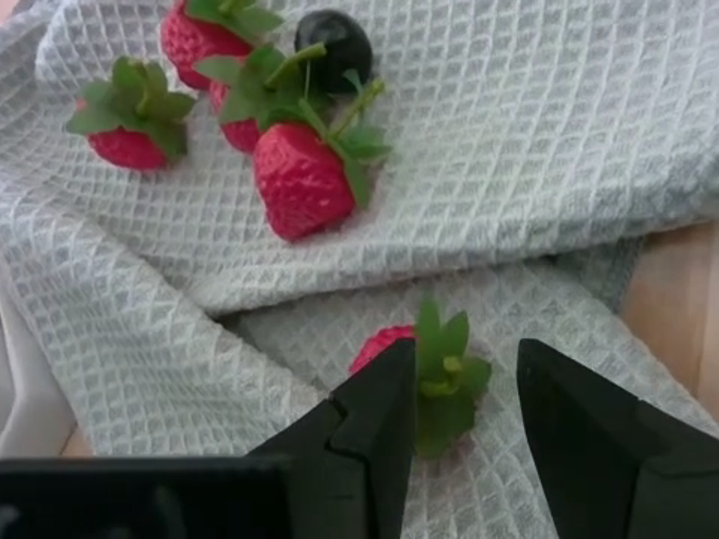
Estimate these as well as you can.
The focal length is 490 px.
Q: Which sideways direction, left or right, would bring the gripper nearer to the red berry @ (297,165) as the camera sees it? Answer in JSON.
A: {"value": "left"}
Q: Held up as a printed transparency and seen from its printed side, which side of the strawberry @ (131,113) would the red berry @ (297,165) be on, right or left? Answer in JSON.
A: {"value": "right"}
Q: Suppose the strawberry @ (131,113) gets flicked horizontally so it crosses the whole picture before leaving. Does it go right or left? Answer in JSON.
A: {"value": "right"}
